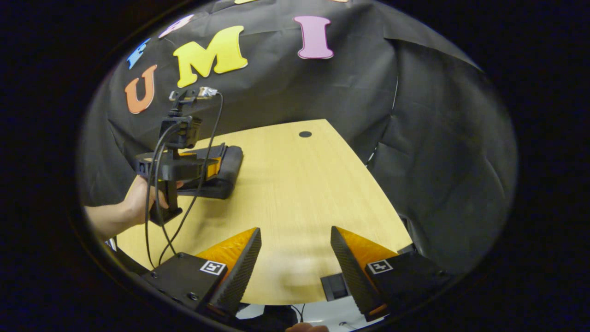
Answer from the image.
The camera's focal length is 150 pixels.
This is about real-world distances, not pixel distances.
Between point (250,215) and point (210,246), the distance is 14.6 centimeters.
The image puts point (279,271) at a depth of 23.1 centimeters.
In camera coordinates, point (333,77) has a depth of 57.7 centimeters.
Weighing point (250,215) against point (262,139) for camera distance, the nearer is point (250,215).
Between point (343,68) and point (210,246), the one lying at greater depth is point (343,68).
